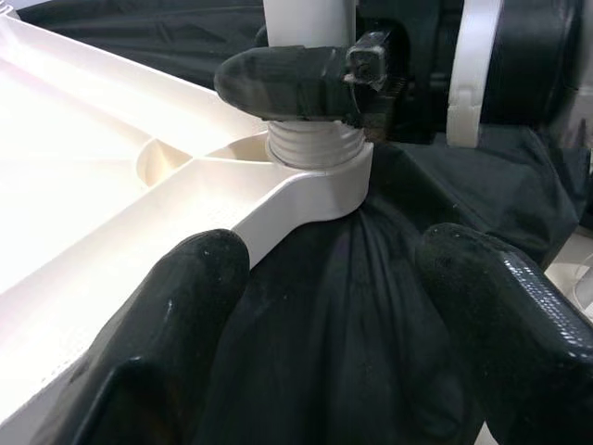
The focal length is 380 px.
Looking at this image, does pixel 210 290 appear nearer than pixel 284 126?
Yes

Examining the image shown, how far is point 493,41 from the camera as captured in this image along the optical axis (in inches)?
4.04

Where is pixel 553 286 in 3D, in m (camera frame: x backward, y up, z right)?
(-0.065, -0.011, 0.044)

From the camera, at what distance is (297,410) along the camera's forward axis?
145 millimetres

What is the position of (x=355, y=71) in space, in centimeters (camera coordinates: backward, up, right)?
(-10.9, 4.4, 1.6)

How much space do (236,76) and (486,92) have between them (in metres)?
0.085

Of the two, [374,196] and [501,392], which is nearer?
[501,392]

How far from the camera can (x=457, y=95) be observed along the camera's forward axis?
110mm

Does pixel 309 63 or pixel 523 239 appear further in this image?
pixel 523 239

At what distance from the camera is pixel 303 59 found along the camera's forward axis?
0.123 metres

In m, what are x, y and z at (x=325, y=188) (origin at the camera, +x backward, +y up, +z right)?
(-0.184, 0.017, 0.013)

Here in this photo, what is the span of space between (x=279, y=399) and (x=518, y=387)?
4.14 inches

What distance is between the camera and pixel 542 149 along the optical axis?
23.2 centimetres

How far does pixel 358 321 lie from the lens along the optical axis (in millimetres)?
167

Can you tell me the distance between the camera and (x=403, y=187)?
0.216m

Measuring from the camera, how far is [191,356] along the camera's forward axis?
0.063 m

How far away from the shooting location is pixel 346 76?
0.371ft

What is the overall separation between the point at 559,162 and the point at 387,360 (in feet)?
0.560

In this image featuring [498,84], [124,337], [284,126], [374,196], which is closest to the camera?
[124,337]

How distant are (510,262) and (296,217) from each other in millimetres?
130

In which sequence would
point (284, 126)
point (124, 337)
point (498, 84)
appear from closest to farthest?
point (124, 337) < point (498, 84) < point (284, 126)

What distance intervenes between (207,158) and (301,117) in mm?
79

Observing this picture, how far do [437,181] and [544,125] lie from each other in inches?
4.08
